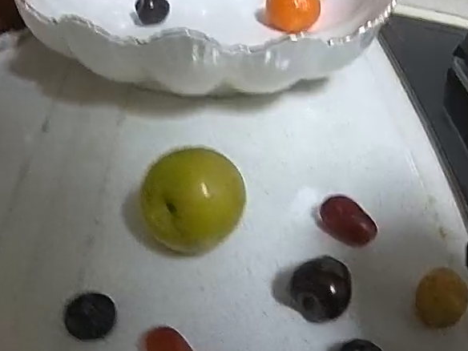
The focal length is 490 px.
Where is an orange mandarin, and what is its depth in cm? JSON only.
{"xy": [292, 7], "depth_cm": 34.8}
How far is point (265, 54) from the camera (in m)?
0.248
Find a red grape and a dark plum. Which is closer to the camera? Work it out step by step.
Red grape: pixel (348, 219), depth ≈ 23.4 cm
Dark plum: pixel (321, 289), depth ≈ 20.0 cm
Compare the depths: 20.0 < 23.4
Answer: dark plum
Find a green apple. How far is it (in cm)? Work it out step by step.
Location: (193, 199)
Endpoints: (169, 250), (213, 150)
Apparent size = √((213 - 169)² + (250 - 150)²) = 109 px
Physical size ≈ 4.9 cm
Depth = focal length × physical size / apparent size = 490 × 4.9 / 109 = 22.0 cm
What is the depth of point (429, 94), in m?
0.328
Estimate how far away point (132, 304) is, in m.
0.218
